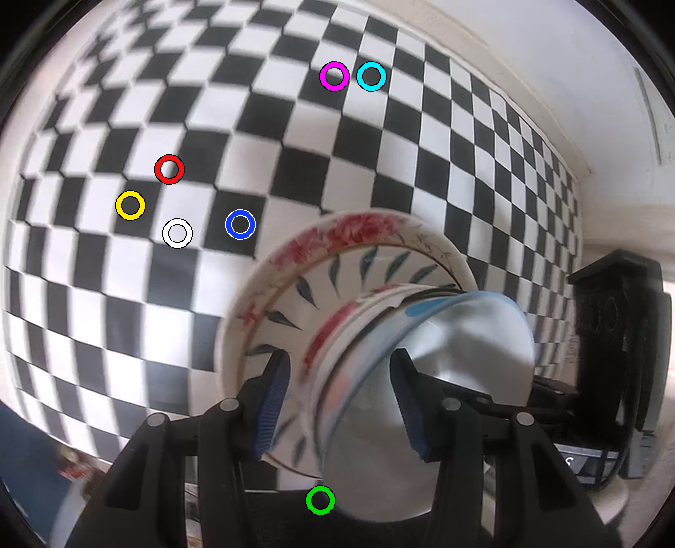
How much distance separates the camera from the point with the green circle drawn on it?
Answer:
about 0.21 m
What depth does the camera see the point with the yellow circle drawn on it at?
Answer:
about 0.13 m
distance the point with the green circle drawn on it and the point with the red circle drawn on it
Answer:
about 0.33 m
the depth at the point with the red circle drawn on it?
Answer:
about 0.14 m
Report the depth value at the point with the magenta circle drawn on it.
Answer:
about 0.17 m
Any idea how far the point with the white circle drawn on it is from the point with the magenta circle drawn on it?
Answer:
about 0.18 m
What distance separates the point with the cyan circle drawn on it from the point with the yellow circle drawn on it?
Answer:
about 0.22 m
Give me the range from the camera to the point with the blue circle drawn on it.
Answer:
about 0.16 m
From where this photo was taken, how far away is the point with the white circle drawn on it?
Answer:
about 0.15 m
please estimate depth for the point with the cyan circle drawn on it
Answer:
about 0.18 m
